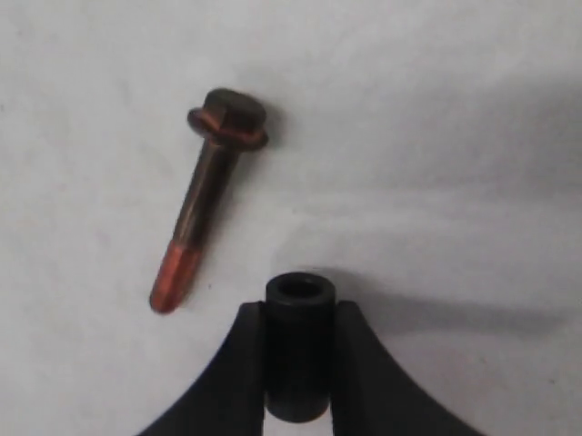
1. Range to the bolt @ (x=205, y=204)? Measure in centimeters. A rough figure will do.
12 cm
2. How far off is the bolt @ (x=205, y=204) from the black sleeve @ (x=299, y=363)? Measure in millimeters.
46 mm
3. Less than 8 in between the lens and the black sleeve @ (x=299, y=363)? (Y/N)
Y
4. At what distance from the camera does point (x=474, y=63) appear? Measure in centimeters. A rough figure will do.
10 cm
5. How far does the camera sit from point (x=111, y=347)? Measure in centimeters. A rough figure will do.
15 cm
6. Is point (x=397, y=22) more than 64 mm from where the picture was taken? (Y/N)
Y
